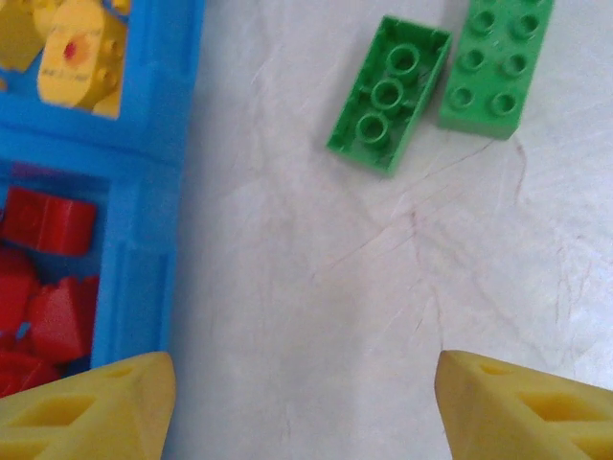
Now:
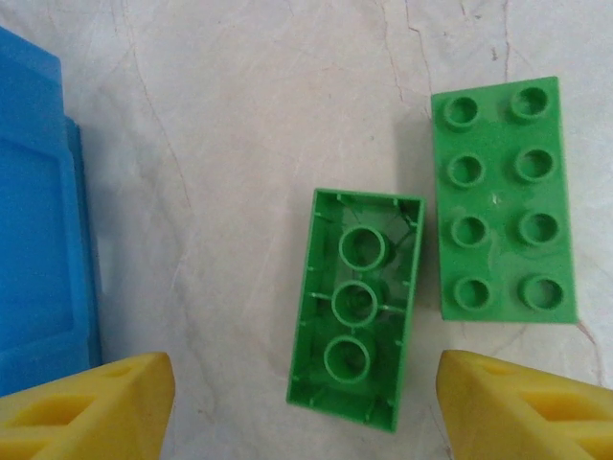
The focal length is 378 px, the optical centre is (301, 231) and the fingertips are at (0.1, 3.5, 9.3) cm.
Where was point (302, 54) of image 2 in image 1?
out of view
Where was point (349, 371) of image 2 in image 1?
[371, 135]
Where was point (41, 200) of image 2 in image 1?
out of view
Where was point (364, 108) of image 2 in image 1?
out of view
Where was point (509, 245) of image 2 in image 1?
[493, 73]
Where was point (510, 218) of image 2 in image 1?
[500, 58]
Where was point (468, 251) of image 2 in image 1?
[468, 72]
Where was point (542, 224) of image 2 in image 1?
[518, 63]
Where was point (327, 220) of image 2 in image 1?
[383, 42]
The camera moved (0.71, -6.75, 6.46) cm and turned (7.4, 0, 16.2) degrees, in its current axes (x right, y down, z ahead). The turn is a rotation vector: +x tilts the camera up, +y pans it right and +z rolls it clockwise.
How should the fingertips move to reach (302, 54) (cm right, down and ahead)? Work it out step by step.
Match in image 1: out of view, so can't triangulate
Depth ≈ 14.1 cm
Right of the camera = (x − centre x) × depth / focal length = (302 − 301) × 14.1 / 378 = 0.0 cm
Down from the camera = (y − centre y) × depth / focal length = (54 − 231) × 14.1 / 378 = -6.6 cm
Offset = (right, down, depth) − fingertips = (0.0, -6.6, 14.1) − (0.1, 3.5, 9.3) = (-0.1, -10.1, 4.8) cm
If I closed now, would that point be between the fingertips? no
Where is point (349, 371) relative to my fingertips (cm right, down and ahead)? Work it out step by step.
Match in image 1: (371, 135)
Lens distortion: small
With the camera's turn undone = (371, 135) rotated by (-7.4, 0, -16.2) degrees = (347, 170)
Disparity in y = 170 − 371 = -201 px
Pixels from centre = 170 − 231 = -61 px
Depth = (focal length × move down − pixels from centre × move ahead) / disparity = (378 × (-6.75) − (-61) × 6.46) / (-201) = (-2551.5 − (-394.06)) / (-201) = -2157.44 / (-201) = 10.7 cm
Right of the camera = (x − centre x) × depth / focal length = (349 − 301) × 10.7 / 378 = 1.4 cm
Down from the camera = (y − centre y) × depth / focal length = (371 − 231) × 10.7 / 378 = 4.0 cm
Offset = (right, down, depth) − fingertips = (1.4, 4.0, 10.7) − (0.1, 3.5, 9.3) = (1.3, 0.5, 1.4) cm
If I closed now, would that point be between the fingertips? maybe
